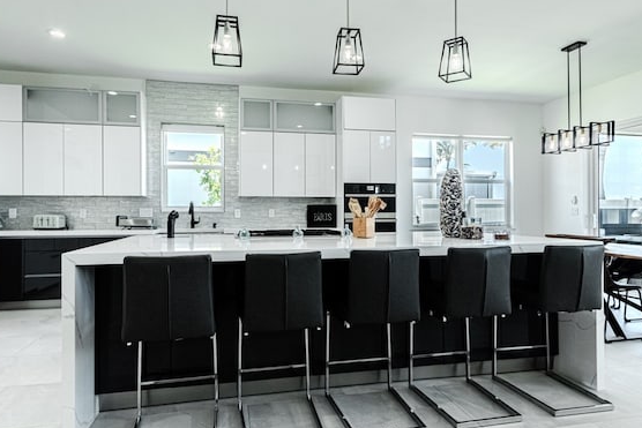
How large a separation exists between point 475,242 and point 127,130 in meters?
4.55

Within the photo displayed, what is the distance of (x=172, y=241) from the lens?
2.77 m

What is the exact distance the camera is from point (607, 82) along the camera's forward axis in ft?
18.7

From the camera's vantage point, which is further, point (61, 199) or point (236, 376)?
point (61, 199)

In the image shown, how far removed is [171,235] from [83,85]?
3.40m

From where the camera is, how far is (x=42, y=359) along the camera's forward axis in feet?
10.7

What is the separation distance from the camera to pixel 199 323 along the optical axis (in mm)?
2035

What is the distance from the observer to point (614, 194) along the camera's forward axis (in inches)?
234

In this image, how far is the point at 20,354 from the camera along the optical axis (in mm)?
3360

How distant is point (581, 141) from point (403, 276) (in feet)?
10.9

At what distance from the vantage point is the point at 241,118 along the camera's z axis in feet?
18.6

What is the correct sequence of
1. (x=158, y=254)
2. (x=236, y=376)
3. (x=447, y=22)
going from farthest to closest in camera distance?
(x=447, y=22), (x=236, y=376), (x=158, y=254)

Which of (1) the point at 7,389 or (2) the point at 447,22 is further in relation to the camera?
(2) the point at 447,22

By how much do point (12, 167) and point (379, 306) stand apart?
16.5 feet

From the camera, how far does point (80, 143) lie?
205 inches

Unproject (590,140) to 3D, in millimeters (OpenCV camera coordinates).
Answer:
(2745, -752, 4283)

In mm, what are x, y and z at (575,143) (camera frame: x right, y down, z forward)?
(2730, -755, 4509)

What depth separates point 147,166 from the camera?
5578 millimetres

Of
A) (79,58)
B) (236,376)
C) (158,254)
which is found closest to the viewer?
(158,254)

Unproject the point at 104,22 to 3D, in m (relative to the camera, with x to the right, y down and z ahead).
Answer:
(-2.01, -1.78, 3.85)

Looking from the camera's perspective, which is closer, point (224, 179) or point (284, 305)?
point (284, 305)

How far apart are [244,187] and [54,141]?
2378 millimetres

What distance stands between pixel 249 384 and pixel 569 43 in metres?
4.57
